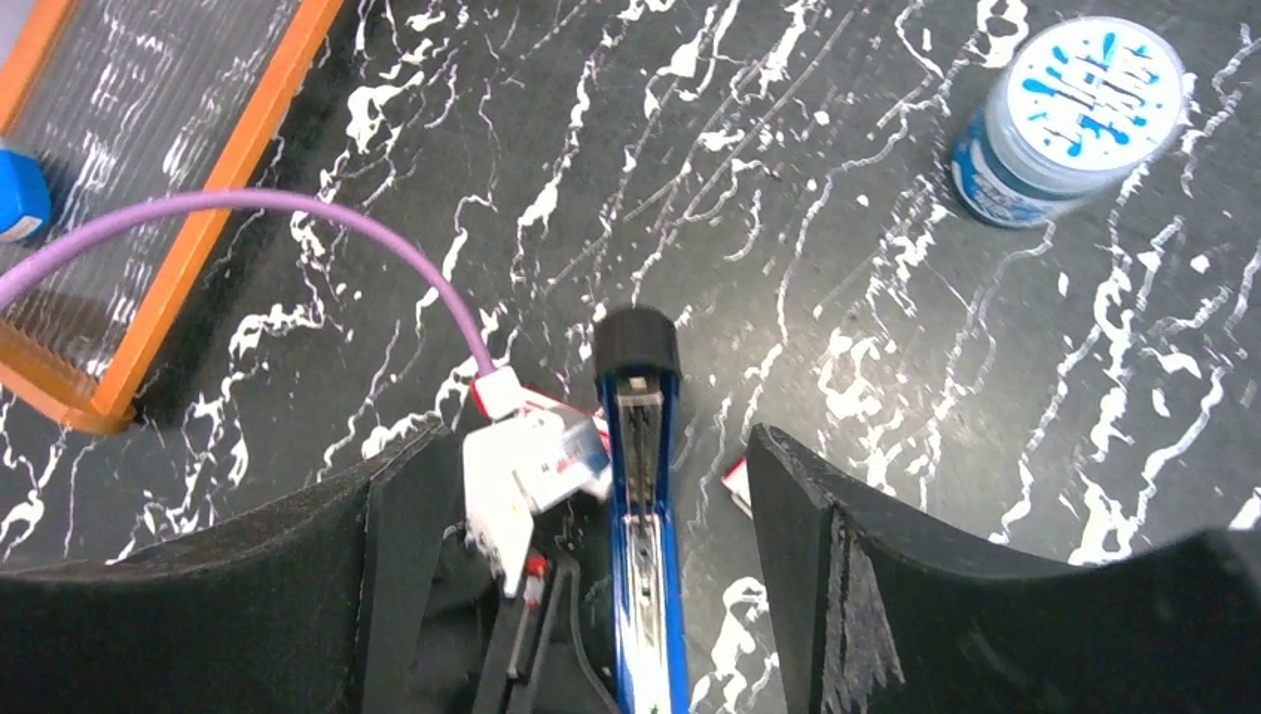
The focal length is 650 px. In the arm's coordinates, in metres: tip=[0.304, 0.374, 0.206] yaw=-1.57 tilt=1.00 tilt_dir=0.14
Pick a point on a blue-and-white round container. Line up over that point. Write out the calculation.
Blue-and-white round container: pixel (1078, 118)
Going straight down, the gripper lands at: (686, 437)
Error right in the image: about 0.161 m
Error up in the image: about 0.121 m
Image right, in the arm's axes = (cos(yaw), sin(yaw)) = (cos(-1.57), sin(-1.57)) = (0.001, -1.000)
Image up, in the arm's axes = (-sin(yaw), cos(yaw)) = (1.000, 0.001)
Move = error right * image right + error up * image up = 0.161 * (0.001, -1.000) + 0.121 * (1.000, 0.001) = (0.121, -0.161) m
Goal = tip + move = (0.304, 0.374) + (0.121, -0.161) = (0.425, 0.213) m
Distance to move = sqrt(0.121^2 + (-0.161)^2) = 0.201 m
Lined up before moving (within 0.02 m)? 0.201 >= 0.02, so no
